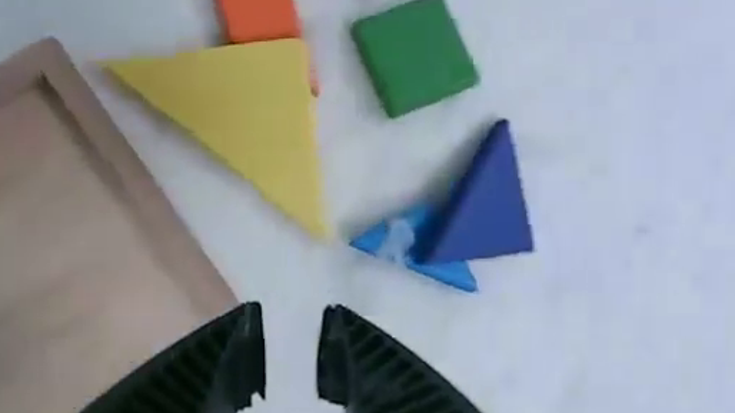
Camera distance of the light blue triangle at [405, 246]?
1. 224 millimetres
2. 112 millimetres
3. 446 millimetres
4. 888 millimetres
1. 224 millimetres
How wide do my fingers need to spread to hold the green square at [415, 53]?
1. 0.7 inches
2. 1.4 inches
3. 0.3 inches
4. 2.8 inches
2. 1.4 inches
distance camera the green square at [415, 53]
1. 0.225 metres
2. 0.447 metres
1. 0.225 metres
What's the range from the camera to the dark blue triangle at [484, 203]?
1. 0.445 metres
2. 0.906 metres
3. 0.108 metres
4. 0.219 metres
4. 0.219 metres
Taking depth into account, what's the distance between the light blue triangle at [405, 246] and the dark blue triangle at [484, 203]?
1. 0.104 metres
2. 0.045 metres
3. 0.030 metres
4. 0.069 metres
3. 0.030 metres
